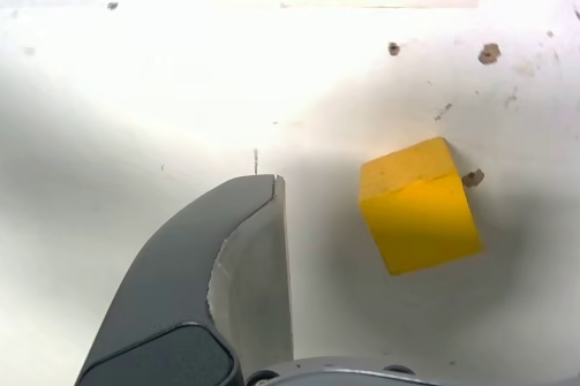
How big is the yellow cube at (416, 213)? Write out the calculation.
Physical size: about 5.4 cm
Edge pixels: (396, 152), (434, 265)
Size in pixels = sqrt((434 - 396)^2 + (265 - 152)^2) = 119 px
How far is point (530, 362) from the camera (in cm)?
25.8
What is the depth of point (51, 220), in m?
0.272
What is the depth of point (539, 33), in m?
0.177
